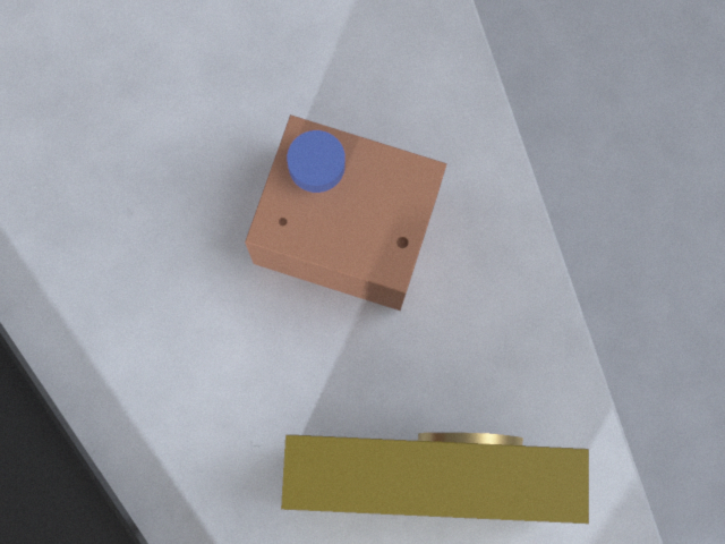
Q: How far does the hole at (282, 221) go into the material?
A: 3 mm
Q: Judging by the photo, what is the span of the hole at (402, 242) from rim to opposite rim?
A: 6 mm
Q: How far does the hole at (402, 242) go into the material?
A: 5 mm
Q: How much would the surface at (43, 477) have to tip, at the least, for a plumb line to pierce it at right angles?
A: 0 degrees
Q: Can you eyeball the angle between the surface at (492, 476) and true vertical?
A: 90 degrees
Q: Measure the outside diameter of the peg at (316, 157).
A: 28 mm
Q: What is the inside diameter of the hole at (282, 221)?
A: 4 mm
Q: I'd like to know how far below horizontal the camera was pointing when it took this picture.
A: 78 degrees
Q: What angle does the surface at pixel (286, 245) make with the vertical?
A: 90 degrees
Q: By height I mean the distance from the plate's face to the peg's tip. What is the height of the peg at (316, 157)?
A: 12 mm
